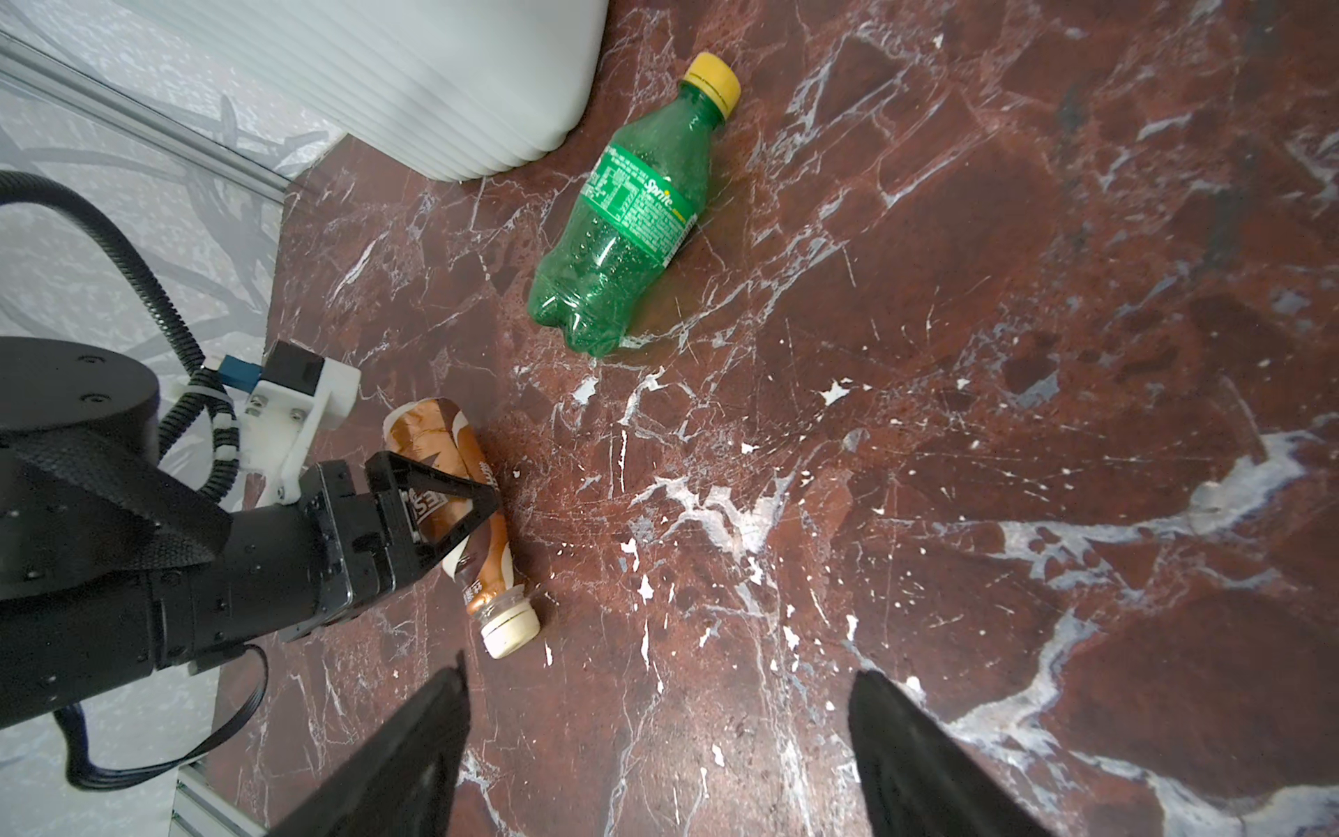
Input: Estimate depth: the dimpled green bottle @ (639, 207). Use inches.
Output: Around 10 inches.
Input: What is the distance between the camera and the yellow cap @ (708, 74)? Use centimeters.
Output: Around 24 centimeters.
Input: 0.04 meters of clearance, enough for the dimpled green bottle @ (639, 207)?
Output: No.
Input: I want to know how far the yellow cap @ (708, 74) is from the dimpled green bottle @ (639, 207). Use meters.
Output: Around 0.07 meters.
